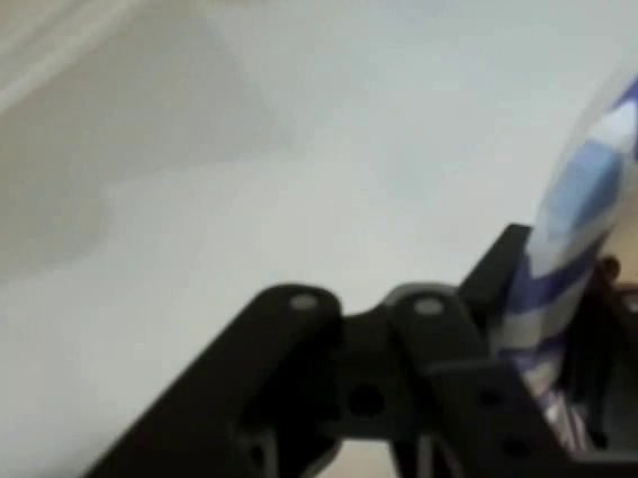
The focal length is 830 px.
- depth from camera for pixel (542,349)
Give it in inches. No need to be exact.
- 5 inches, roughly.
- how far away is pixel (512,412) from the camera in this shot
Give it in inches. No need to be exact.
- That's 4 inches.
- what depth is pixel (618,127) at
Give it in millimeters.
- Around 117 millimeters.
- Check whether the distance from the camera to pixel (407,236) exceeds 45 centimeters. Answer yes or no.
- No
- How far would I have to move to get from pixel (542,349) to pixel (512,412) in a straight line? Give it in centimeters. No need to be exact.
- Roughly 4 centimeters in a straight line.
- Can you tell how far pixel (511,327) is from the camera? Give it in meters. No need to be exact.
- Looks like 0.13 meters.
